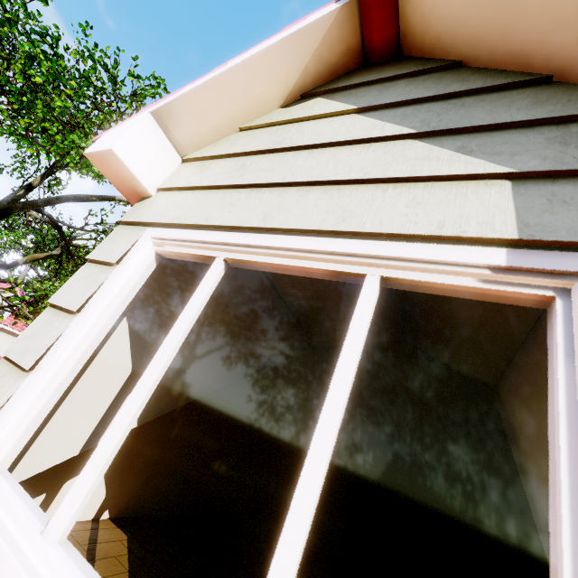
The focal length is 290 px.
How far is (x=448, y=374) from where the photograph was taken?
452 centimetres

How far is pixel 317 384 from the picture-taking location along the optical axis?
5348 millimetres

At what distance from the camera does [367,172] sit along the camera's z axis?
1026mm

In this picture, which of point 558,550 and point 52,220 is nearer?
point 558,550

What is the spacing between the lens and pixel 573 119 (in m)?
0.86

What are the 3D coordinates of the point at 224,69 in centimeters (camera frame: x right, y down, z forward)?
(-32, -109, 144)

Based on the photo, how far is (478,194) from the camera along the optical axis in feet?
2.69

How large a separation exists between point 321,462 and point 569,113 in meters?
1.20

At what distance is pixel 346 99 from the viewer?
55.3 inches

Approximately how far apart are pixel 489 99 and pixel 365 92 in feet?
1.85

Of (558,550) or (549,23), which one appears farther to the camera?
(549,23)

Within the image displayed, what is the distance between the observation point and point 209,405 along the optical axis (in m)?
2.86

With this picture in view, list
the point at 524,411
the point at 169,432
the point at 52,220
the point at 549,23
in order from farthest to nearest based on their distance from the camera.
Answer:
1. the point at 52,220
2. the point at 169,432
3. the point at 524,411
4. the point at 549,23

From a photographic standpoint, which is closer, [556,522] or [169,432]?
[556,522]

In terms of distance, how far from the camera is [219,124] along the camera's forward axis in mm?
1604

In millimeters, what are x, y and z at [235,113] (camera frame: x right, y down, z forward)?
(-295, -965, 1587)

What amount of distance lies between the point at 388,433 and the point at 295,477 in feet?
6.26

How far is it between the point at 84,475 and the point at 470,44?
200 centimetres

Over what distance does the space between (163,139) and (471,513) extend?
23.5ft

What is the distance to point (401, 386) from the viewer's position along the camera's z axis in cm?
501

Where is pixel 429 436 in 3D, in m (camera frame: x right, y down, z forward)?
(2.46, 2.59, 5.07)

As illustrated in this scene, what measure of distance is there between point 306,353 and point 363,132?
392 centimetres

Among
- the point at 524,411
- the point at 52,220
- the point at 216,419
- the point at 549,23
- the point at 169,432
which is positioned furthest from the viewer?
the point at 52,220
